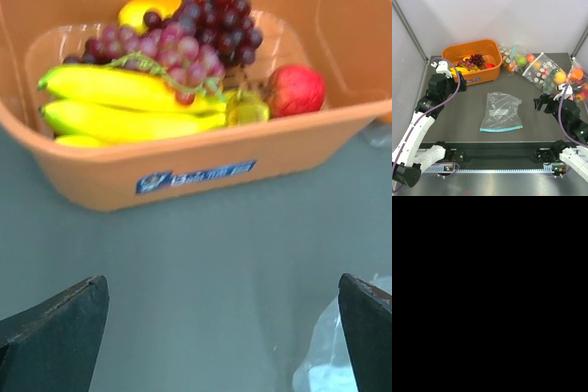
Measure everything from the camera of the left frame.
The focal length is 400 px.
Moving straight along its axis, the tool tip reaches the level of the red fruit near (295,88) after 325 mm.
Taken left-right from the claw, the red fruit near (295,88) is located 81 mm right.
